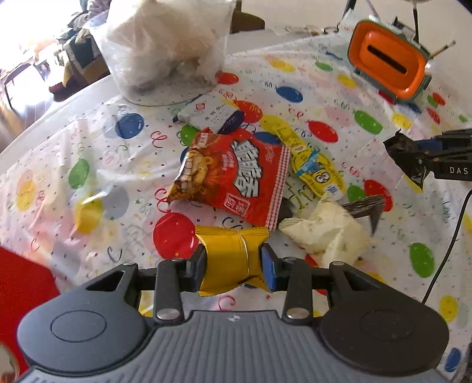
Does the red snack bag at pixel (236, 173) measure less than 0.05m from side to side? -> No.
